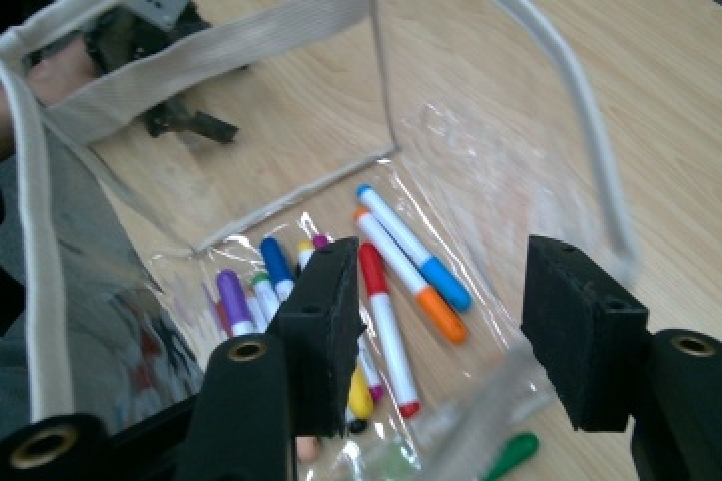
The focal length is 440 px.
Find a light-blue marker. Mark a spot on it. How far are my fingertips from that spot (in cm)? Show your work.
Where the fingertips would meet: pixel (440, 265), depth ≈ 11.2 cm
Light-blue marker: pixel (434, 271), depth ≈ 33.0 cm
Forward = object depth - fingertip depth = 33.0 - 11.2 = 21.8 cm
Right of the fingertips ≈ 1.2 cm
Down from the fingertips ≈ 1.7 cm
Straight-line distance = √(forward² + right² + down²) = √(21.8² + 1.2² + 1.7²) = 21.9 cm
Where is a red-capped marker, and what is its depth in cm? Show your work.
Pixel: (406, 393)
Opposite edges: (365, 243), (411, 415)
Size in pixels = √((411 - 365)² + (415 - 243)²) = 178 px
True size ≈ 13.1 cm
Distance = focal length · true size / size in pixels = 440 · 13.1 / 178 = 32.4 cm
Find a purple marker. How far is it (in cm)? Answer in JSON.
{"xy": [227, 283], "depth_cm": 33.1}
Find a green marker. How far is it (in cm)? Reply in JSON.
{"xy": [524, 445], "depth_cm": 28.0}
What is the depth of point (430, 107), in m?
0.416
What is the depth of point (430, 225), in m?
0.364
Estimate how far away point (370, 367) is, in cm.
30.8
